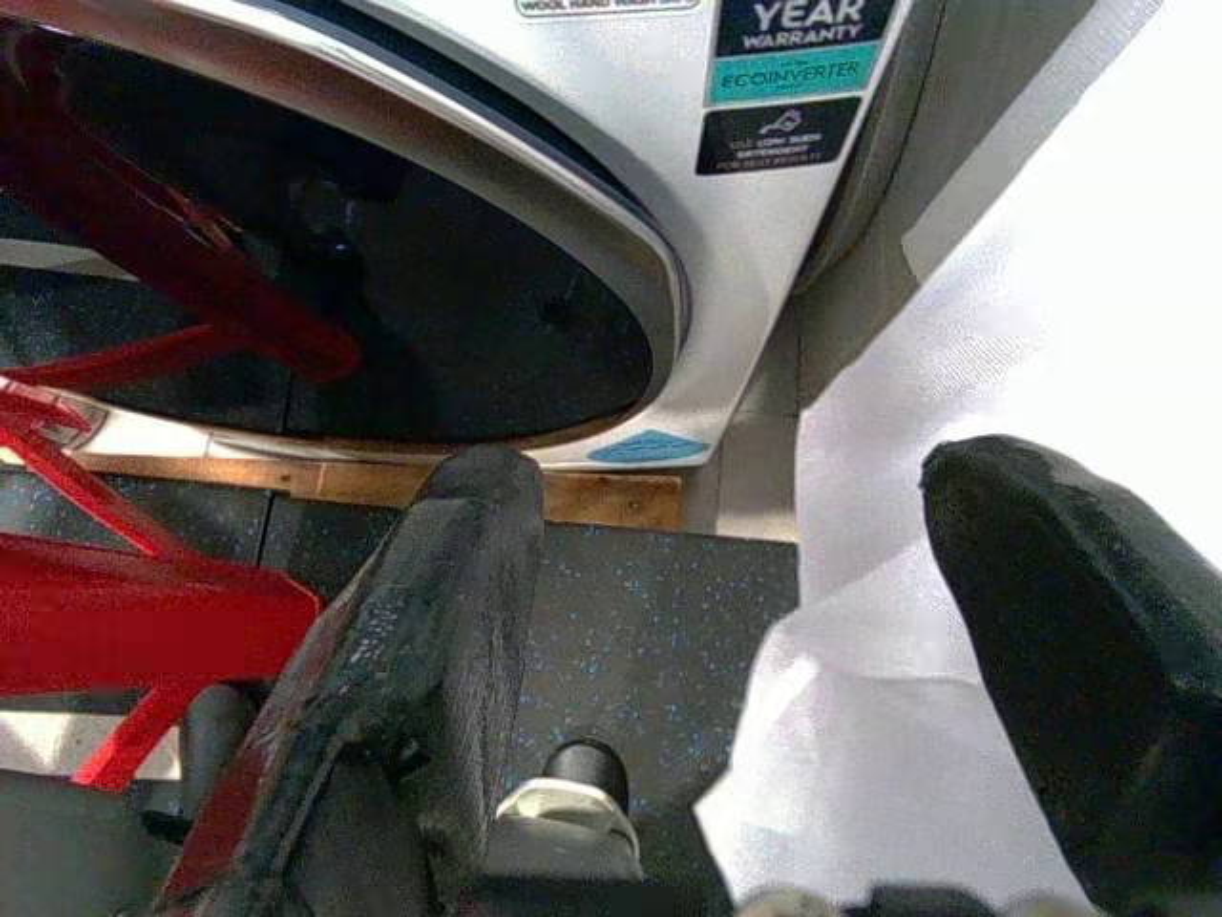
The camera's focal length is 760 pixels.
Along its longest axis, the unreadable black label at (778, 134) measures 4.6 cm.
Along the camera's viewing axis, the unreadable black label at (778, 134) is 23.0 cm out.
